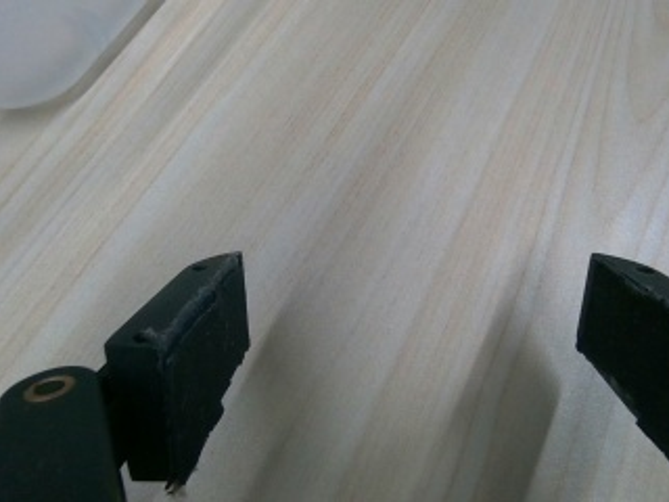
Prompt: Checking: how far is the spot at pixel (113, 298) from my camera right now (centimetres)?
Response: Estimated at 12 cm.

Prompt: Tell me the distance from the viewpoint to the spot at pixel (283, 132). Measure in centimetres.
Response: Looks like 14 cm.

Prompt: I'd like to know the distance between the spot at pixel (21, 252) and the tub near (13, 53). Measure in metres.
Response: That's roughly 0.07 m.

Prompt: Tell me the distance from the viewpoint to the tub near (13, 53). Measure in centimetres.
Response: It's roughly 15 cm from the lens.

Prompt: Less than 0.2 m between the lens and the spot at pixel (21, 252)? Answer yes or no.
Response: yes

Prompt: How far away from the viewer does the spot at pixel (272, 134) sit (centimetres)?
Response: Its depth is about 14 cm.

